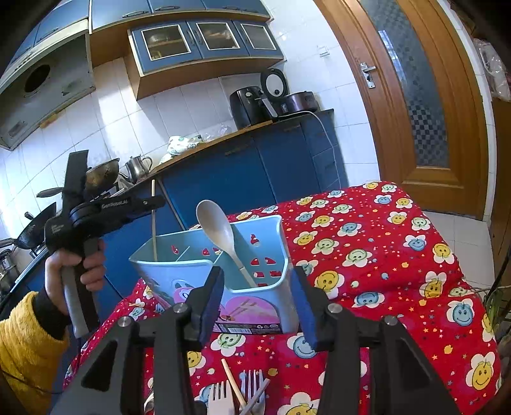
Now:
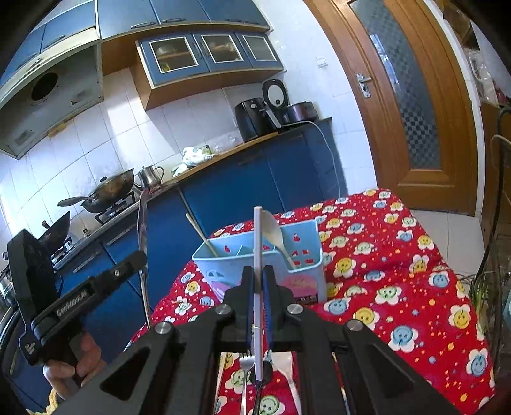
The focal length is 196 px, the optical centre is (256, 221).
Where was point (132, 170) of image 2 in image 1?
[116, 160]
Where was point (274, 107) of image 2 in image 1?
[272, 97]
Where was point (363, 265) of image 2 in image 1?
[354, 283]
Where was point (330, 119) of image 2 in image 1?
[331, 110]
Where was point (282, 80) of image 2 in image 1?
[281, 69]
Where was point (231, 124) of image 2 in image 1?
[226, 114]
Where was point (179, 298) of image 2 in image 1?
[138, 300]
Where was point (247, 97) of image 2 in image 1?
[243, 86]
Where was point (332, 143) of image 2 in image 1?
[334, 136]
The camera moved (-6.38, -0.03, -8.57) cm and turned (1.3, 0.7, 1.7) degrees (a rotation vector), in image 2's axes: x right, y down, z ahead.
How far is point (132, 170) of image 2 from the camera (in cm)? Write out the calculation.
Match in image 1: (116, 160)
Lens distortion: too large to triangulate
Depth ≈ 77.7 cm
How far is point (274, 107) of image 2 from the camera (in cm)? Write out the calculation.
Match in image 1: (272, 97)
Lens distortion: too large to triangulate
Depth ≈ 133.3 cm
